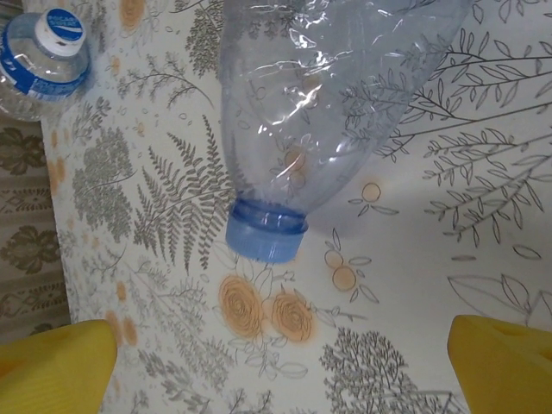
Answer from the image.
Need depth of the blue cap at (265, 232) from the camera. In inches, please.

5.0 inches

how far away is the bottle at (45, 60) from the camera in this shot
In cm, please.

28.0 centimetres

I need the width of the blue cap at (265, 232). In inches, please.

1.1 inches

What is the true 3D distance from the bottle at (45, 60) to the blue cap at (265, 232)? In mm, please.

279 millimetres

